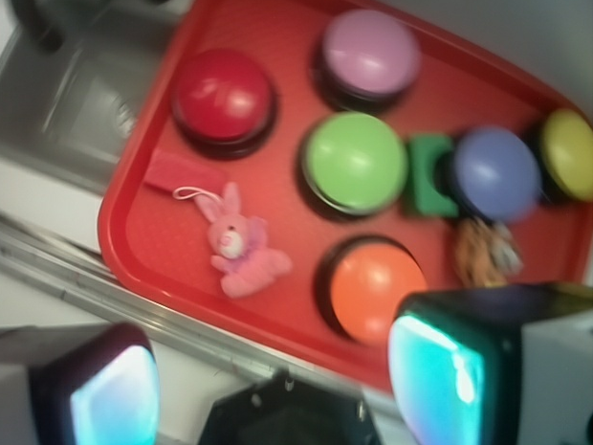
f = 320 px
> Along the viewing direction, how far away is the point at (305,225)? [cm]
25.6
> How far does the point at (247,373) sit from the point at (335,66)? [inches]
9.8
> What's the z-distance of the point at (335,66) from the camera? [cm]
24.2
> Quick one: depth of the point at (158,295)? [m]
0.231
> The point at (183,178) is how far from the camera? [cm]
23.7
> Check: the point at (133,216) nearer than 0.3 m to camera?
yes
